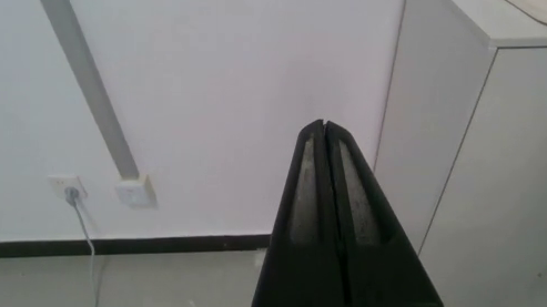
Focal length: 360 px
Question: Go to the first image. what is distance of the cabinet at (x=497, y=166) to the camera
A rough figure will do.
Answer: It's roughly 40 cm from the lens.

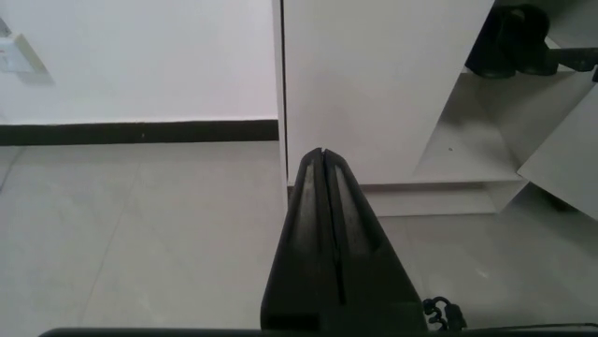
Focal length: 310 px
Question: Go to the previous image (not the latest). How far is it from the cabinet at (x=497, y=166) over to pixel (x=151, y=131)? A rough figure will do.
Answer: Just about 55 cm.

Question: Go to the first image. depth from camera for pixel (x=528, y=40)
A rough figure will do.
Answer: Its depth is about 30 cm.

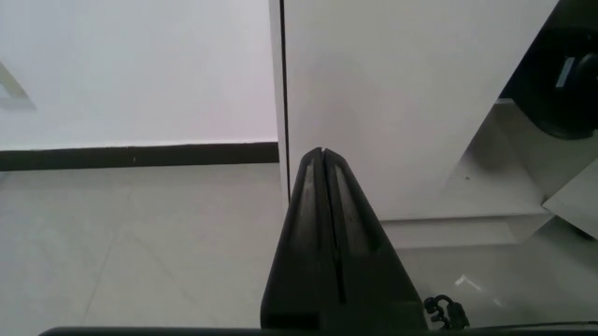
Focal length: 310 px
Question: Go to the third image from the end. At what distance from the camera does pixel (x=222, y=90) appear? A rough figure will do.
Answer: I'd say 62 cm.

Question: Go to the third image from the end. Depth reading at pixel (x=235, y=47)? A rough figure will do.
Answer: 57 cm, roughly.

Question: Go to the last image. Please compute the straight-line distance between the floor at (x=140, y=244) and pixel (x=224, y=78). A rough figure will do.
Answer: Around 35 cm, point to point.

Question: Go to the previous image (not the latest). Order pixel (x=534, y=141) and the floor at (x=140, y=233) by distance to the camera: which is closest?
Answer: Pixel (x=534, y=141) is the nearer one.

